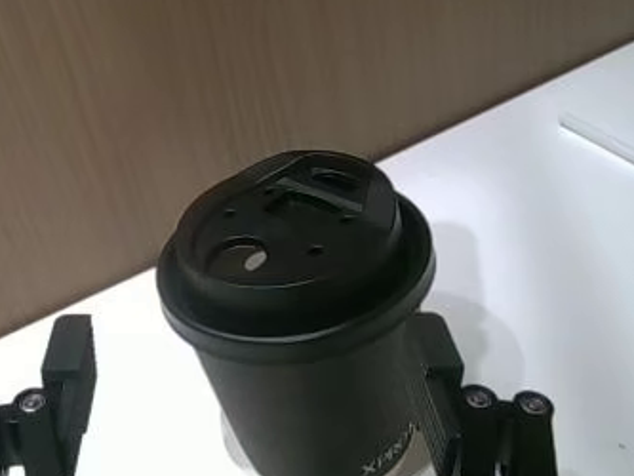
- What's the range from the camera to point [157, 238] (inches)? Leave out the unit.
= 16.2
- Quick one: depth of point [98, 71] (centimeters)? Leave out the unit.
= 35.0
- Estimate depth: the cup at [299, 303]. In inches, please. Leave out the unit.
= 7.8
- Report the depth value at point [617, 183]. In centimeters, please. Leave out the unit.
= 41.1
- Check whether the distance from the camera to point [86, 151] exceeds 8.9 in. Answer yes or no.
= yes
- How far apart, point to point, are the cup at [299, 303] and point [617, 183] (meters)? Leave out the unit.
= 0.270
